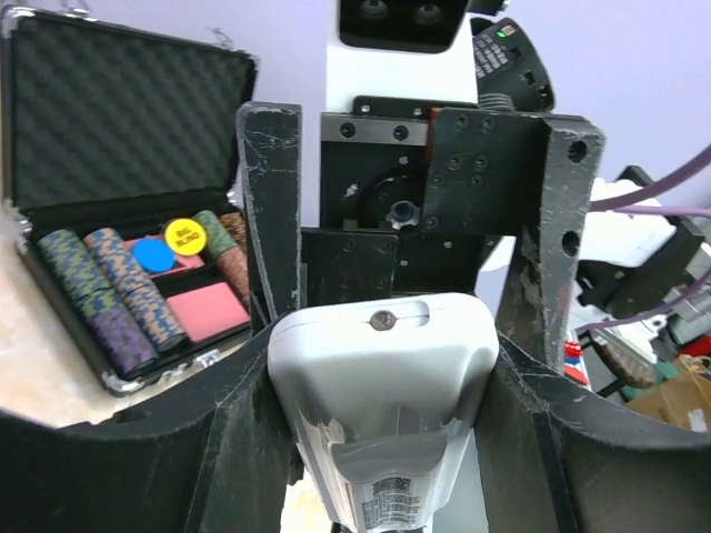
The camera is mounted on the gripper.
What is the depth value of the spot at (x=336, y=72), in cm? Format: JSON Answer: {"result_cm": 18.1}
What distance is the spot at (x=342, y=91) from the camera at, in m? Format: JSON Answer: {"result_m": 0.181}
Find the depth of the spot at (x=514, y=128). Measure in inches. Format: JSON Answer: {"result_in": 6.9}
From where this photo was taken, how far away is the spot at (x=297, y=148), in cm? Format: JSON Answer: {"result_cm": 16.2}
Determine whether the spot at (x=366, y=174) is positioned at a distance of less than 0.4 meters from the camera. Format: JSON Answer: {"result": true}
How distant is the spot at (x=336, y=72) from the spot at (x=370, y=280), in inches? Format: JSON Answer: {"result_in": 3.2}
